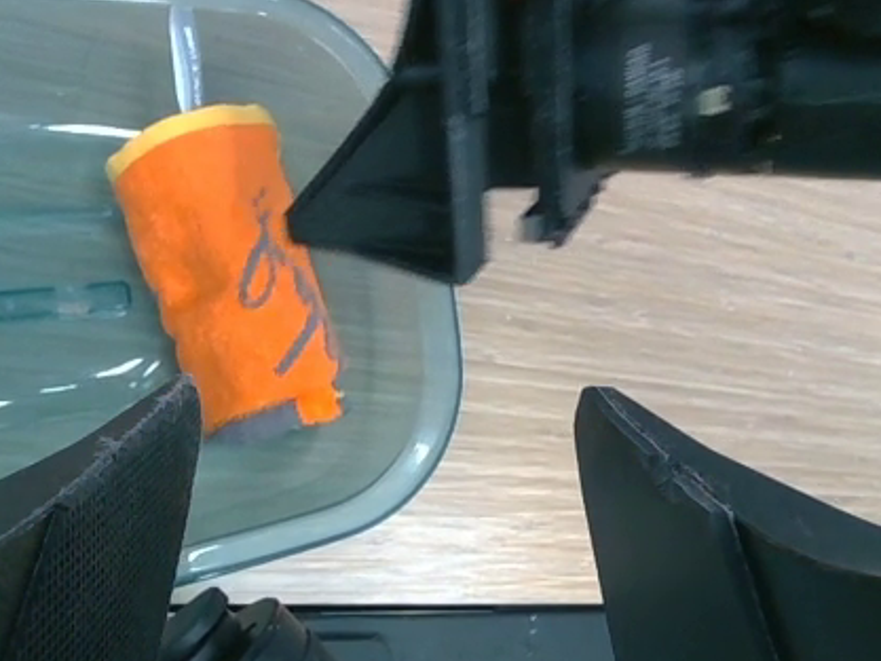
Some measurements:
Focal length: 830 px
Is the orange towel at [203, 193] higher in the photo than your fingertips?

yes

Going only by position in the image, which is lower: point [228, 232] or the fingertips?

the fingertips

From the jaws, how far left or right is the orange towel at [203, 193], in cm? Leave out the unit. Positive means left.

8.5

